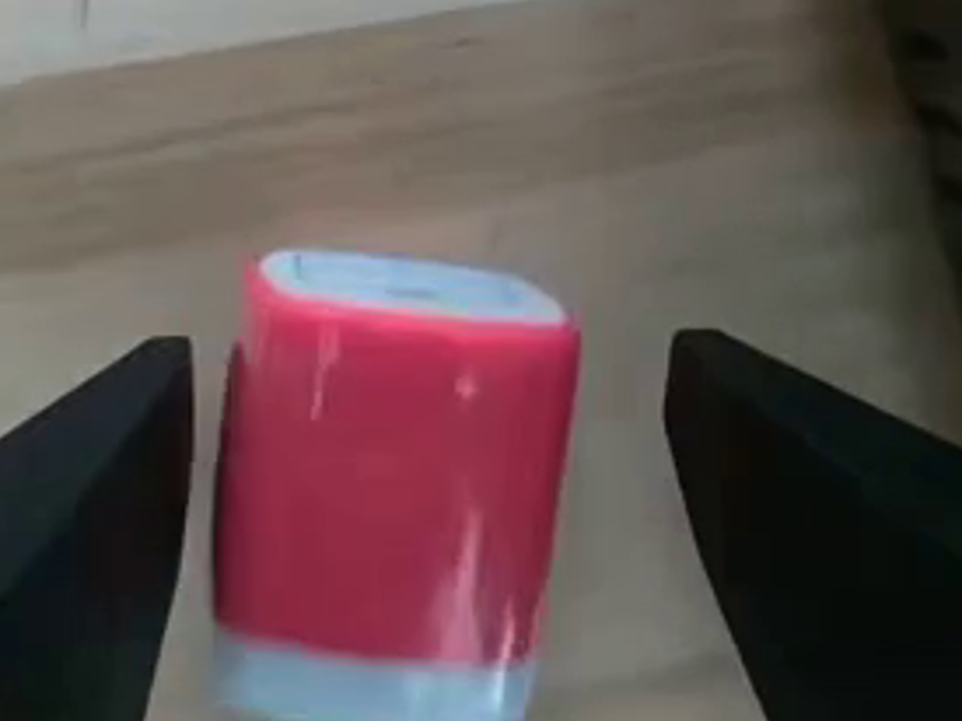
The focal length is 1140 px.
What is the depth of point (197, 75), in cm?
11.4
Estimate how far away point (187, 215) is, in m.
0.116
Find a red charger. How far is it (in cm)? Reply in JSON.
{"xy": [400, 390], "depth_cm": 8.9}
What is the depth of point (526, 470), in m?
0.091
